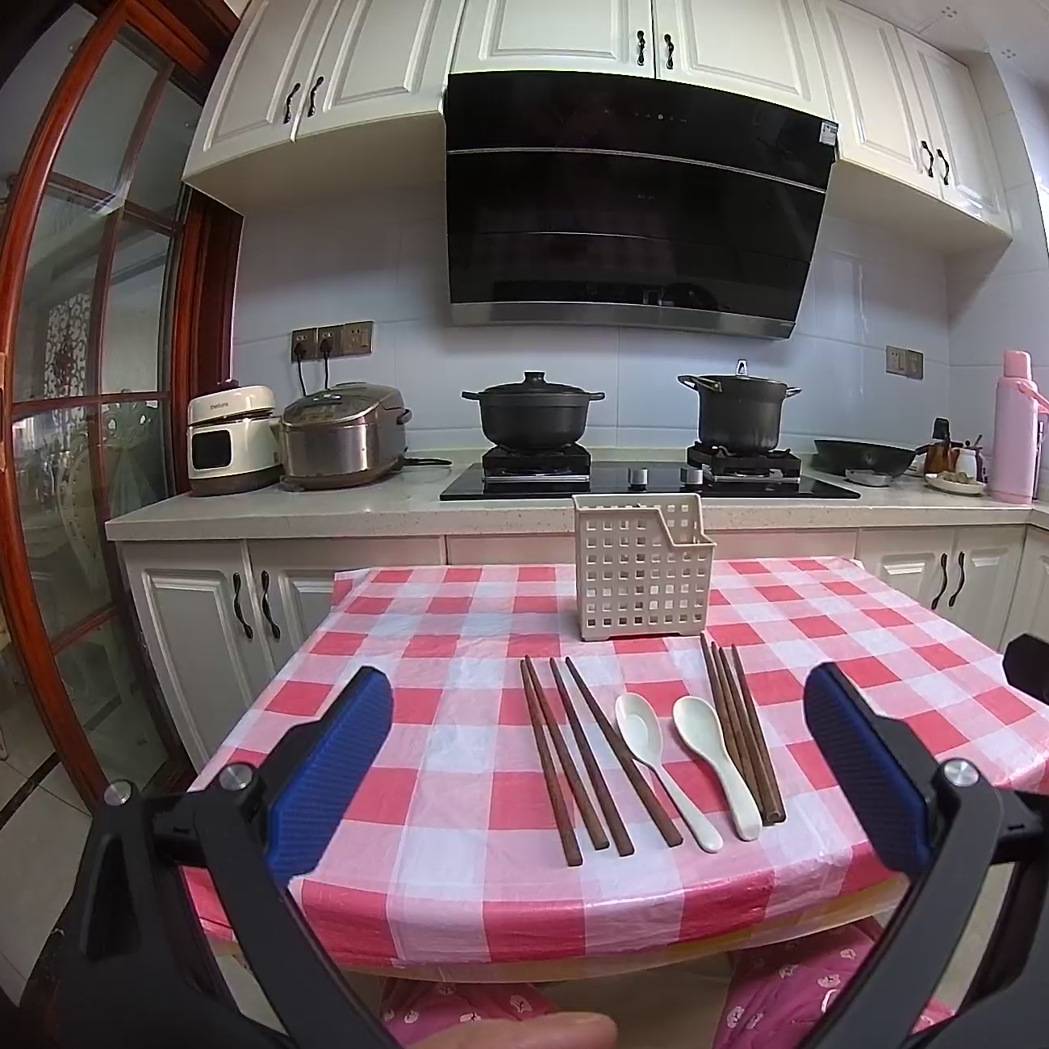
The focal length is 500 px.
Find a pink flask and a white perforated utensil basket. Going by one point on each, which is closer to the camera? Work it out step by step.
Pink flask: at (1021, 428), depth ≈ 88.6 cm
White perforated utensil basket: at (642, 570), depth ≈ 51.8 cm
Depths: 51.8 < 88.6
Closer to the camera: white perforated utensil basket
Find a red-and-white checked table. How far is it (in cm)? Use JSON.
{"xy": [408, 646], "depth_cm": 50.8}
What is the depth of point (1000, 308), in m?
1.100
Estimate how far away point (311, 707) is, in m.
0.378
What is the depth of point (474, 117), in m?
0.762
